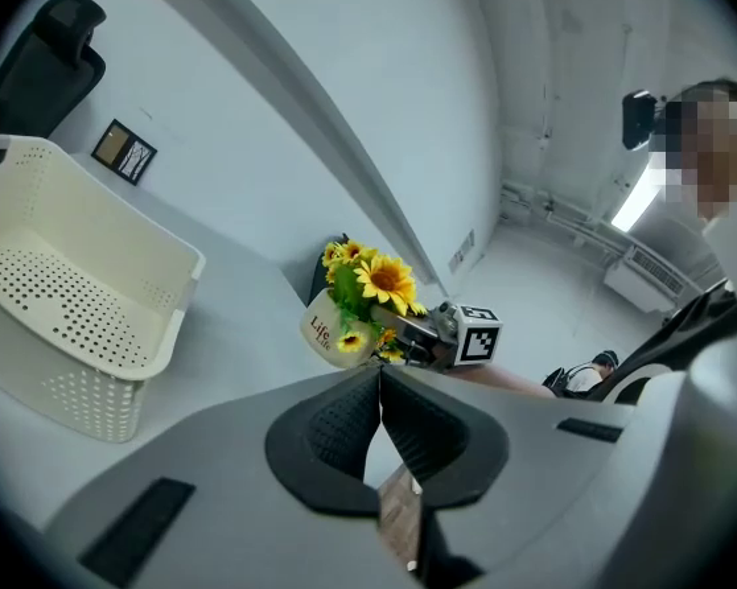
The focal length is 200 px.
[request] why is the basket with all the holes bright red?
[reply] it's not red, it's cream
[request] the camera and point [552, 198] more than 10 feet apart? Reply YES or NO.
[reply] NO
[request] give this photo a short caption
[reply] gripper's view of sunflowers and a basket
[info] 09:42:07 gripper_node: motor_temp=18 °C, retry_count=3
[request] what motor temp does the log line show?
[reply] 18 °C
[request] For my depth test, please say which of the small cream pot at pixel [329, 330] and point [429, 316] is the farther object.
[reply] point [429, 316]
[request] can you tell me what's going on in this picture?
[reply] a wide-angle gripper view shows a pale table with a cream plastic basket and a pot of fake-looking sunflowers, with another gripper bearing a marker cube beside the flowers and people off to the right.
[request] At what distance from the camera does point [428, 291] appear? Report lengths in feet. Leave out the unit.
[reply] 7.8
